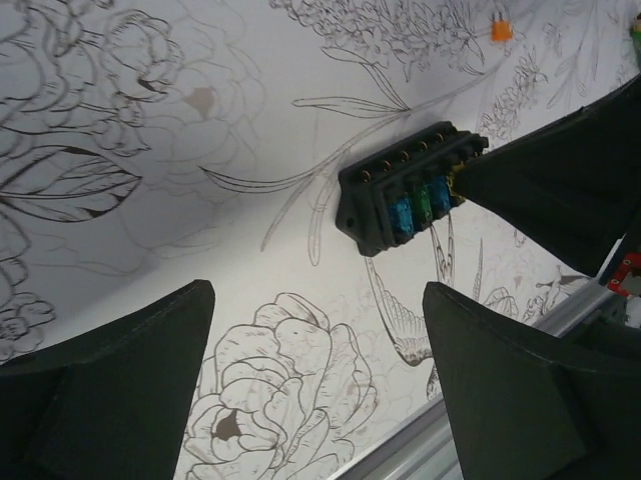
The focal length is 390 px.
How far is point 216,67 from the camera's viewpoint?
0.17m

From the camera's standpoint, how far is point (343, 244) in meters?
0.22

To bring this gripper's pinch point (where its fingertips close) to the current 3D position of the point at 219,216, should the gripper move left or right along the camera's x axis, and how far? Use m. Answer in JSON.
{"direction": "left", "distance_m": 0.039}

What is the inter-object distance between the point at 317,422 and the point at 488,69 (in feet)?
0.87

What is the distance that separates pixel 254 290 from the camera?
19.2 centimetres

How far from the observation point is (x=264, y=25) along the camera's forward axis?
17.5 cm

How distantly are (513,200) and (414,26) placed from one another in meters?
0.12

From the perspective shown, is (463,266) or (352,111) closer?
(352,111)

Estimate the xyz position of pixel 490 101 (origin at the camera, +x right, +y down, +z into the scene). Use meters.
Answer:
(0.124, -0.103, 0.285)

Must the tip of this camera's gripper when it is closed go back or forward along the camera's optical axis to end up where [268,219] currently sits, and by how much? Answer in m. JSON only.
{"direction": "forward", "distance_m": 0.041}

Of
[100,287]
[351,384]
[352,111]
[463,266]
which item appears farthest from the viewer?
[463,266]

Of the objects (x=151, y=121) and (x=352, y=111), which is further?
(x=352, y=111)

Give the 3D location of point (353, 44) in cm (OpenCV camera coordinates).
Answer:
(1.7, -10.3, 20.4)

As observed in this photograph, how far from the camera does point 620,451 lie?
5.7cm

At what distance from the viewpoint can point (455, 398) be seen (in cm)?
11.6

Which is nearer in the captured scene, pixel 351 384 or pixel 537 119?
pixel 351 384

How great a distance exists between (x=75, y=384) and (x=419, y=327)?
0.780 ft

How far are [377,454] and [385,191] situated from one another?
18.7 centimetres

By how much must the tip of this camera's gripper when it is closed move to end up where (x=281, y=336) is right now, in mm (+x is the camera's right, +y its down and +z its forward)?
(-14, 32, 56)

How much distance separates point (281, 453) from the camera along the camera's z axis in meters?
0.22

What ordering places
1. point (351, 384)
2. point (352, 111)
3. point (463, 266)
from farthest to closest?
point (463, 266) > point (351, 384) > point (352, 111)

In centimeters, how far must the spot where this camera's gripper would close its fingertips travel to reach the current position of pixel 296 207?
6.1

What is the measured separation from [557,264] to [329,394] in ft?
0.96

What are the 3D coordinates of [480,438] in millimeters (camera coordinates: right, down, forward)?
(40, 50, 98)

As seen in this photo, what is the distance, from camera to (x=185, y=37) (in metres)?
0.16

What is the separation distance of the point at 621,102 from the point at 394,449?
25.2 centimetres

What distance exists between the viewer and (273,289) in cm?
19.8
